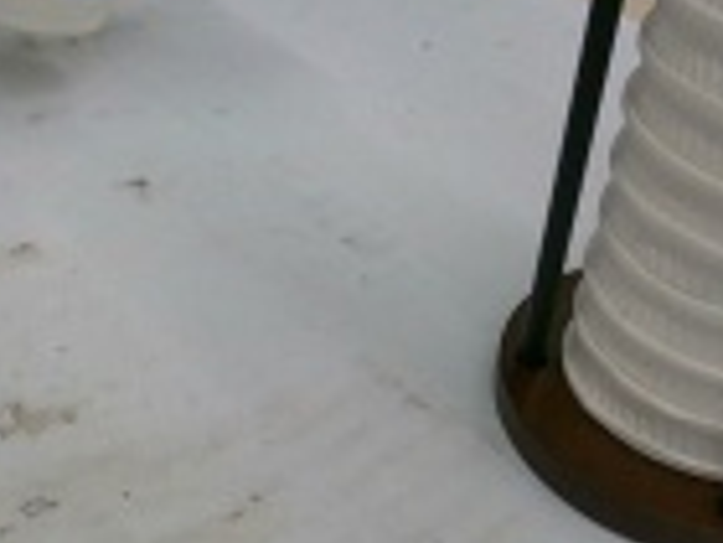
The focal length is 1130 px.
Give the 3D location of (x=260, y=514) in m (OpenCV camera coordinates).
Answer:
(-0.024, 0.057, 0.257)

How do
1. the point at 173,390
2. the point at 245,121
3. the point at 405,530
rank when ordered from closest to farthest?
1. the point at 405,530
2. the point at 173,390
3. the point at 245,121

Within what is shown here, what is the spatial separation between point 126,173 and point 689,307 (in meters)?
0.20

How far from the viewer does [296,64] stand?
0.45 meters

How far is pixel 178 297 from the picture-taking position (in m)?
0.32

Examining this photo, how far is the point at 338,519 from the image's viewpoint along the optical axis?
0.842ft

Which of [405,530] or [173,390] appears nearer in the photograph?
[405,530]

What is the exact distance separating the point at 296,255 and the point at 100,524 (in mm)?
119

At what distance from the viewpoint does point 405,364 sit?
1.003 ft

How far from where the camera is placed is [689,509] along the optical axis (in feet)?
0.84

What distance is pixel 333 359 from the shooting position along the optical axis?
30.5 cm

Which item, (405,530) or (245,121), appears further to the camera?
(245,121)

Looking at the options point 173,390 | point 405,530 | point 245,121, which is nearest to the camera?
point 405,530

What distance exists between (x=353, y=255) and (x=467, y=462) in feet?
0.30

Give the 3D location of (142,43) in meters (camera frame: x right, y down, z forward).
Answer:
(-0.089, -0.090, 0.458)

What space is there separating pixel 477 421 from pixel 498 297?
0.183 feet

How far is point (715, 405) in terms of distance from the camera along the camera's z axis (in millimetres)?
251

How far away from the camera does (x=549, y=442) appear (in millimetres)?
270

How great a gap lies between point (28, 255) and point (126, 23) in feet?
0.57

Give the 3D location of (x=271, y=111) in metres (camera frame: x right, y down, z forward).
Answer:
(-0.034, -0.058, 0.418)

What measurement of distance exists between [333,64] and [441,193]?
10.0 centimetres

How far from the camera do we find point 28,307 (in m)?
0.31
